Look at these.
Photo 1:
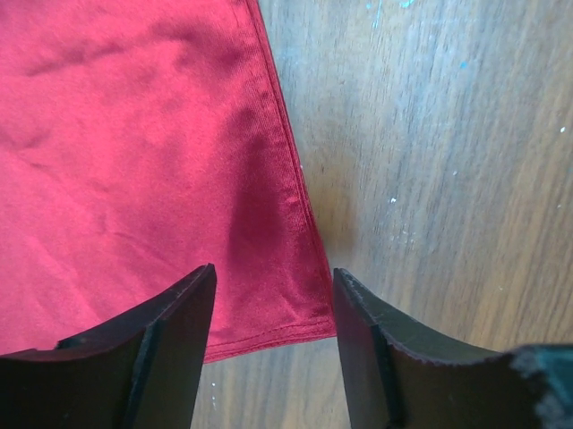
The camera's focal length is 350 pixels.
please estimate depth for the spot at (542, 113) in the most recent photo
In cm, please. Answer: 15.3 cm
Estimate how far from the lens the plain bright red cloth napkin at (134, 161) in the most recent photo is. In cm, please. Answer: 17.5 cm
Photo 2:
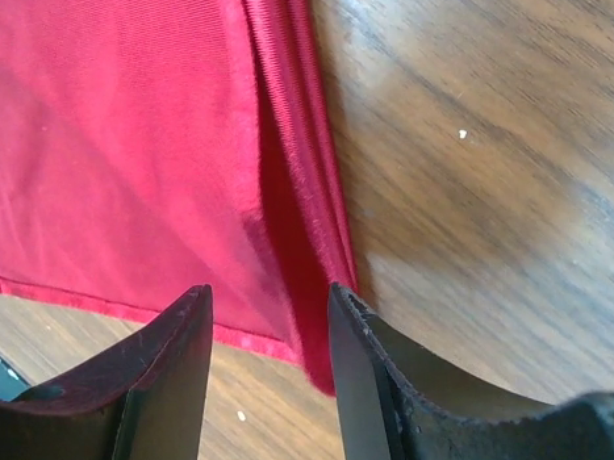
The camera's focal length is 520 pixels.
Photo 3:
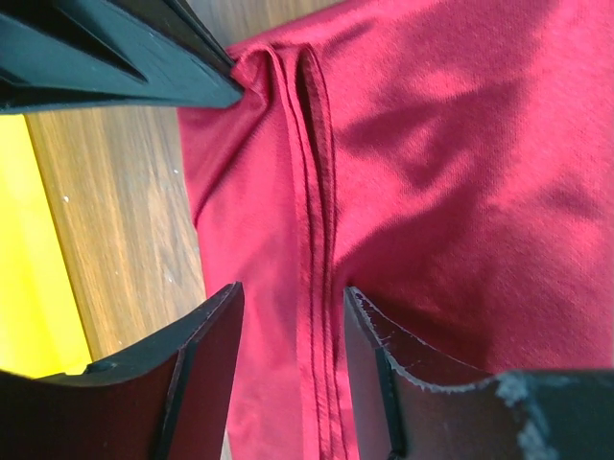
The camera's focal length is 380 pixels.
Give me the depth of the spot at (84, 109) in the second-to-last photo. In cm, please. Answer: 18.4 cm
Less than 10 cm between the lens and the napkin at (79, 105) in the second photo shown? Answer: No
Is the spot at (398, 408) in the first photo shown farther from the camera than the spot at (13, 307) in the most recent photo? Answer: No
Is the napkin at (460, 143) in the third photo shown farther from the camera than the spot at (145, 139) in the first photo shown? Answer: No
